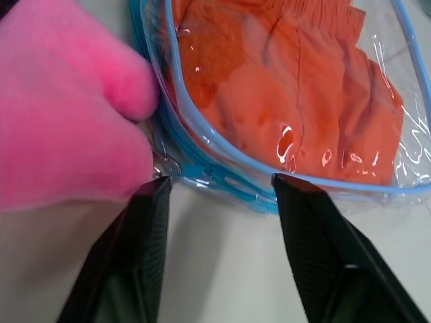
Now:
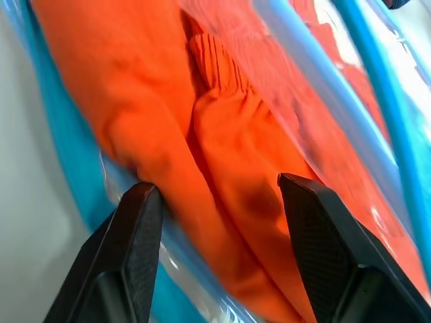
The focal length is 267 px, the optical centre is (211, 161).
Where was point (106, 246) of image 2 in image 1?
on the gripper
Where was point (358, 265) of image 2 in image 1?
on the gripper
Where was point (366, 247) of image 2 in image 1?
on the gripper
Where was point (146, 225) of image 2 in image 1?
on the gripper
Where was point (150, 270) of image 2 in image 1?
on the gripper
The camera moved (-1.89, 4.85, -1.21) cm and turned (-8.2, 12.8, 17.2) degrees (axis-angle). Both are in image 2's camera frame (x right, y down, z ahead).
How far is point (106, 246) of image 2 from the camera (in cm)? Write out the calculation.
Same point in image 1: it moves with the camera, so can't triangulate
Estimated depth: about 6.3 cm
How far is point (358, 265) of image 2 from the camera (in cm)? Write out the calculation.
Same point in image 1: it moves with the camera, so can't triangulate
Estimated depth: about 5.8 cm
